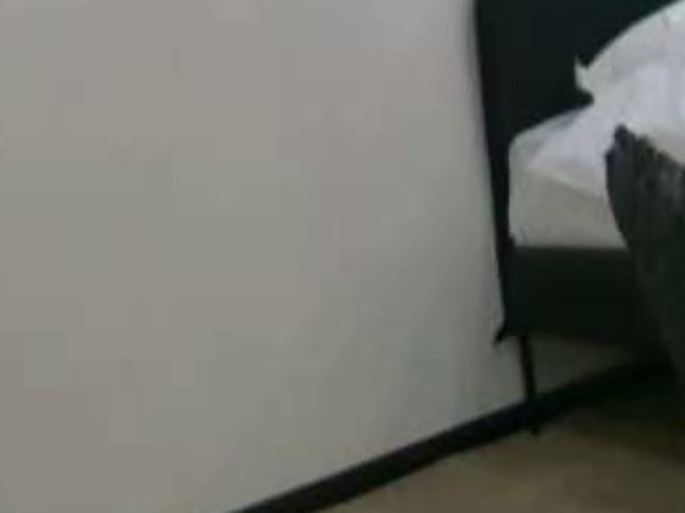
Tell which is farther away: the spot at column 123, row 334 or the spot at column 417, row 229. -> the spot at column 417, row 229
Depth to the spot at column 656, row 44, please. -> 1.79 m
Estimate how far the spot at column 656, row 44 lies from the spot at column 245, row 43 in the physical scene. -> 0.81 m
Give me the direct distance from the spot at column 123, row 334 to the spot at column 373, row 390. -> 0.53 m
